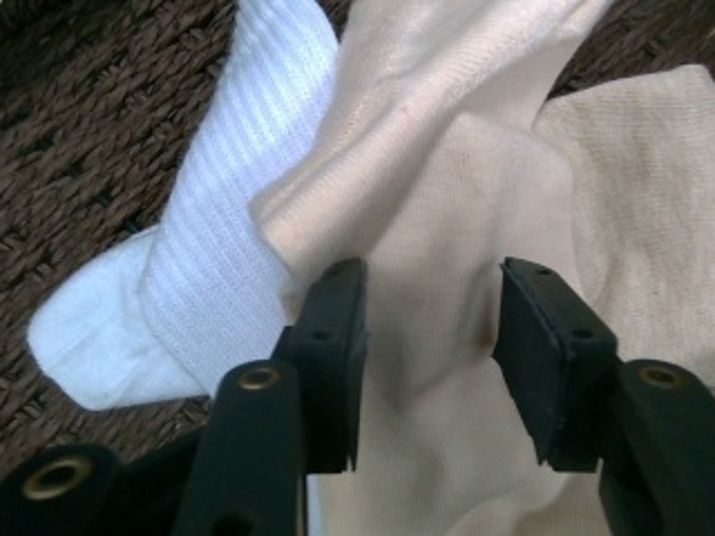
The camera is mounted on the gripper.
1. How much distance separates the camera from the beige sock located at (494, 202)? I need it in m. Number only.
0.09
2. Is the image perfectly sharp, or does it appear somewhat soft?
The image appears somewhat soft rather than perfectly sharp.
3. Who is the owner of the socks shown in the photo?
The photo does not provide any information by which the owner of the socks can be determined.
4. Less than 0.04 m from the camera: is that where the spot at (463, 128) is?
No
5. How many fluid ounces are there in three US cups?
Three US cups contain 24 US fluid ounces.
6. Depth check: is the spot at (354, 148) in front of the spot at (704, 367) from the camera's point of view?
Yes
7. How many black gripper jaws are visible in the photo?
Two black gripper jaws are visible.
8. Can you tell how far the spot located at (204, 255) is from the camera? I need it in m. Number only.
0.11
